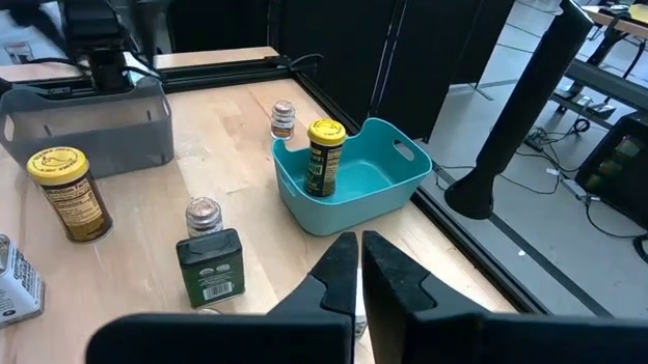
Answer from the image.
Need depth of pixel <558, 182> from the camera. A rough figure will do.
2.11 metres
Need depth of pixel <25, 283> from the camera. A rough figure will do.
0.30 metres
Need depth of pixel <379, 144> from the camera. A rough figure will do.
0.55 metres
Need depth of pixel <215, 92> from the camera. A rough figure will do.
0.69 metres
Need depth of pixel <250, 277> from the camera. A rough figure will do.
0.39 metres
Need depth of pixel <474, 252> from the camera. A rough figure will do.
0.44 metres
